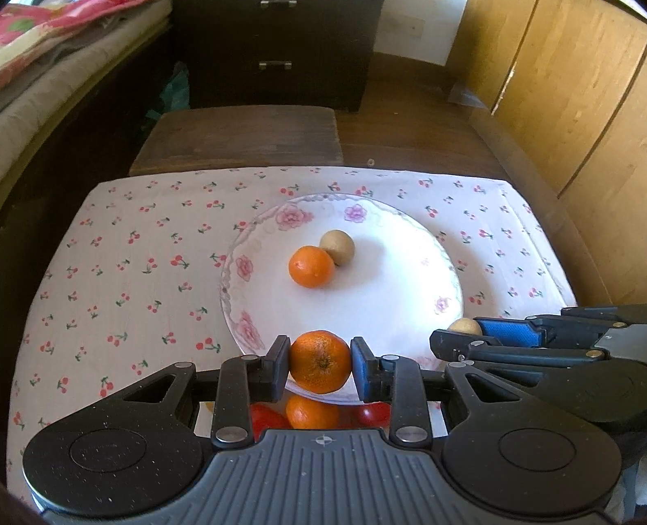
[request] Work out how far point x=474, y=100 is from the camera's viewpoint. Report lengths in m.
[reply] 0.943 m
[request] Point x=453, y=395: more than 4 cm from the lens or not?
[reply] yes
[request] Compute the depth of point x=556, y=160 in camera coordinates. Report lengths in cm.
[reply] 61.5 cm
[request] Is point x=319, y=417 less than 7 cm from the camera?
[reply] no
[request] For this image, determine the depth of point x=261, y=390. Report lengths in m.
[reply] 0.098 m
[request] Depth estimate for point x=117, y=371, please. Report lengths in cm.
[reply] 18.5 cm
